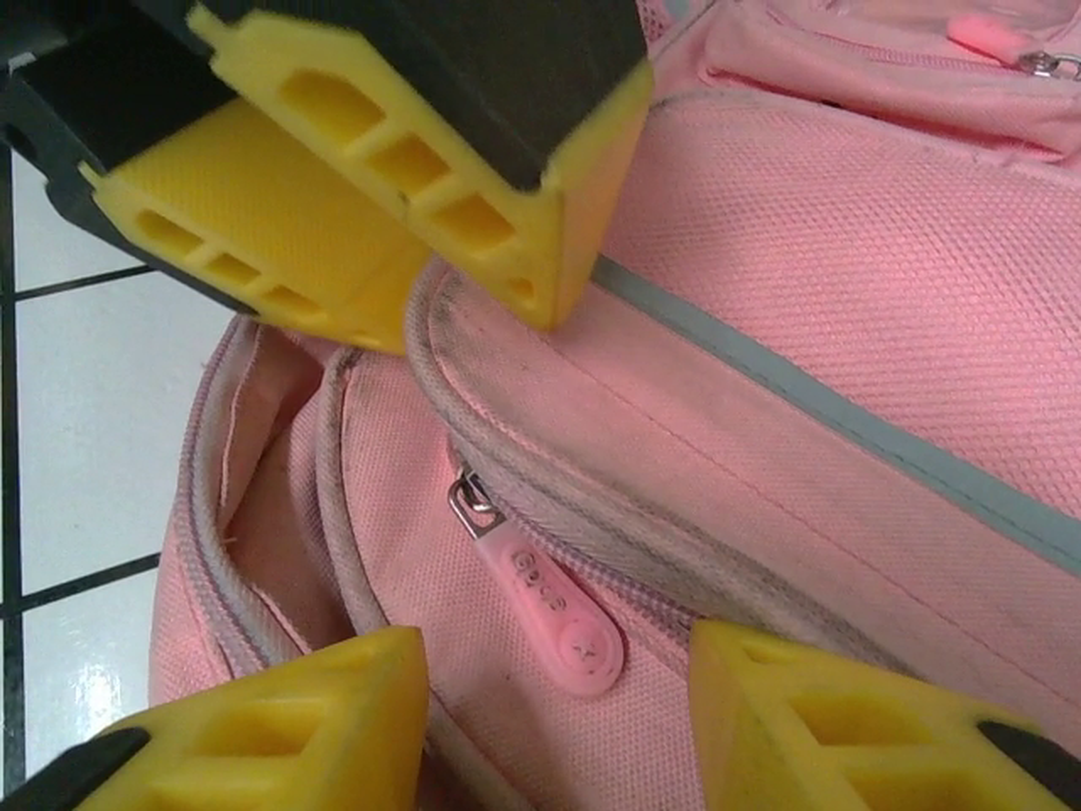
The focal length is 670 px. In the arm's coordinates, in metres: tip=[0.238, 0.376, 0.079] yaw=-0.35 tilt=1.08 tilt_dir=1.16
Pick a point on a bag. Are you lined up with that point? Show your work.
Bag: pixel (798, 426)
Where the gripper would land if lowered straight down: (549, 671)
Error right in the image ≈ 0.043 m
Error up in the image ≈ 0.038 m
Image right, in the arm's axes = (cos(yaw), sin(yaw)) = (cos(-0.35), sin(-0.35)) = (0.939, -0.343)
Image up, in the arm's axes = (-sin(yaw), cos(yaw)) = (0.343, 0.939)
Move = error right * image right + error up * image up = 0.043 * (0.939, -0.343) + 0.038 * (0.343, 0.939) = (0.053, 0.021) m
New position = tip + move = (0.238, 0.376) + (0.053, 0.021) = (0.291, 0.397) m
Length of the move = sqrt(0.053^2 + 0.021^2) = 0.057 m
Lined up (within 0.02 m)? 0.057 >= 0.02, so no
